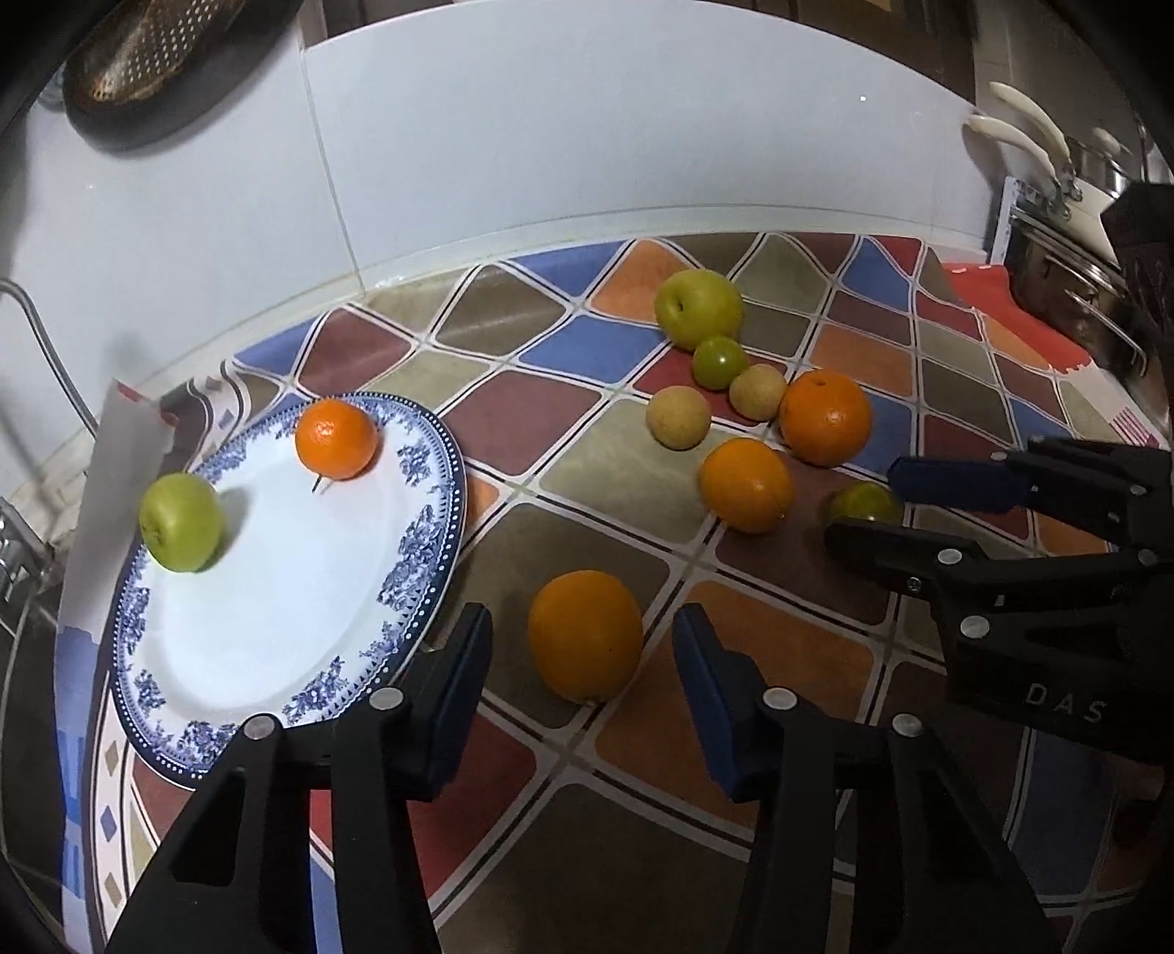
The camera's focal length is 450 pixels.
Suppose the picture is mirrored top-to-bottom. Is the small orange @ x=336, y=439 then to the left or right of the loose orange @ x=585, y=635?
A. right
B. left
B.
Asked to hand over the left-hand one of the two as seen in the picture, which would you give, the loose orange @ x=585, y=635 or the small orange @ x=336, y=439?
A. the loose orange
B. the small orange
B.
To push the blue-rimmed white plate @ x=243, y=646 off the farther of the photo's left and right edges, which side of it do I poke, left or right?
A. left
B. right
A.
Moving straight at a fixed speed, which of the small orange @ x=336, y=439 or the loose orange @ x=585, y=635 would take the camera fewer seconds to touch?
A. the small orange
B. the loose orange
B.
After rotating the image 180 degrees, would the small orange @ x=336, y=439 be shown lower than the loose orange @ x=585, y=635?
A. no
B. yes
B.
